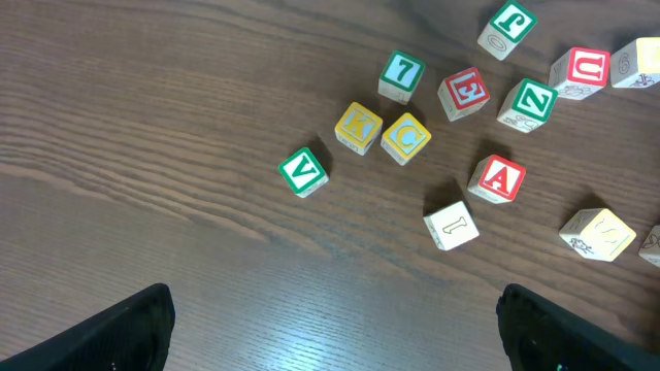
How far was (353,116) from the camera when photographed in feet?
0.91

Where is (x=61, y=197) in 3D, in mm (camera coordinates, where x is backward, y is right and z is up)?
(-324, -266, -11)

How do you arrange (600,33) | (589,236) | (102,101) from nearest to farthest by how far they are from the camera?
1. (589,236)
2. (600,33)
3. (102,101)

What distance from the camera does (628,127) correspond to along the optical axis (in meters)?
0.29

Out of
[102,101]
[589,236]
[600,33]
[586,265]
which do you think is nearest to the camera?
[589,236]

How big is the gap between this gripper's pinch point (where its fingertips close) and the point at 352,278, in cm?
20.3

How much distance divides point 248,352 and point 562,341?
0.917ft

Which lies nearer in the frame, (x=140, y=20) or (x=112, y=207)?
(x=112, y=207)

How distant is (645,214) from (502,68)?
0.564 feet

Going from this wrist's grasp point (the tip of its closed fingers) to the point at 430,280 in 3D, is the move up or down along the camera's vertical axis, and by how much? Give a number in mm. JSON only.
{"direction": "down", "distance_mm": 47}

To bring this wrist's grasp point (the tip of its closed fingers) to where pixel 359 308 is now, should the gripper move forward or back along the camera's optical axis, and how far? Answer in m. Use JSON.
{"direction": "forward", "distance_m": 0.193}

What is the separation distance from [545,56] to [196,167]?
0.34m

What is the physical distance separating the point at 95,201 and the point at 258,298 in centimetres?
18.6

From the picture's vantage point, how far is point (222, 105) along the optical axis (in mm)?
323

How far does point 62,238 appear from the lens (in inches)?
12.55

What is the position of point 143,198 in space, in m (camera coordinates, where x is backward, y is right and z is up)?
(-0.317, -0.180, -0.012)

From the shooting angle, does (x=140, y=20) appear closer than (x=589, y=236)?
No

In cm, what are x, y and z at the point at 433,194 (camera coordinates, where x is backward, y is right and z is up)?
(-29.5, 8.9, -0.7)

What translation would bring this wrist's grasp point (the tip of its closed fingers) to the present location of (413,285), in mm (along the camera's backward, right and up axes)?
(-192, 70, -52)

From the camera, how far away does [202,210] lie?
1.020 ft

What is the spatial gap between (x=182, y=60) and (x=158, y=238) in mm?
177

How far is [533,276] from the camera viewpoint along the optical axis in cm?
28.0

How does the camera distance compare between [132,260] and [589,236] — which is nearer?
[589,236]

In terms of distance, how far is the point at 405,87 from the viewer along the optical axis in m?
0.28

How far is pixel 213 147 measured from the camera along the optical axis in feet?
1.04

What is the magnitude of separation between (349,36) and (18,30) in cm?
35.2

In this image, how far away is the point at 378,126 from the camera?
275 mm
